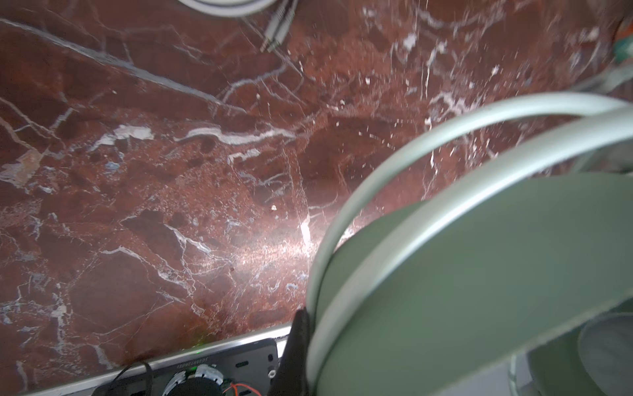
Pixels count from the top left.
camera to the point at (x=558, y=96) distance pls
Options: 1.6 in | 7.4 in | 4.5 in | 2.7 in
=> 2.7 in
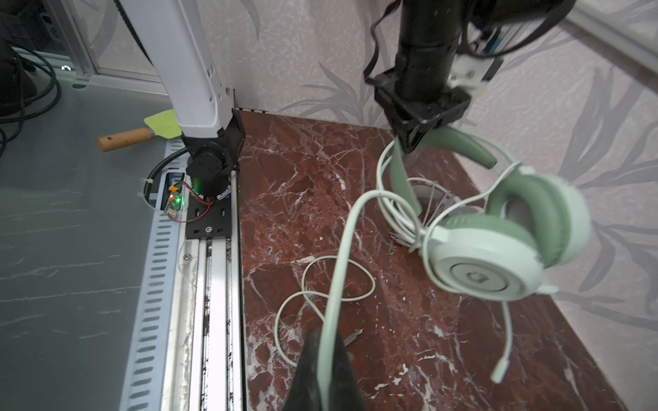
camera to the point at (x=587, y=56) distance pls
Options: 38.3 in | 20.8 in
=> 20.8 in
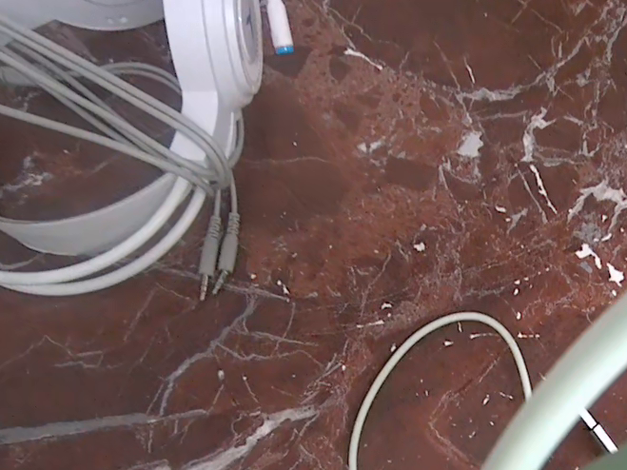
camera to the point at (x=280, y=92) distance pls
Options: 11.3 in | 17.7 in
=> 17.7 in
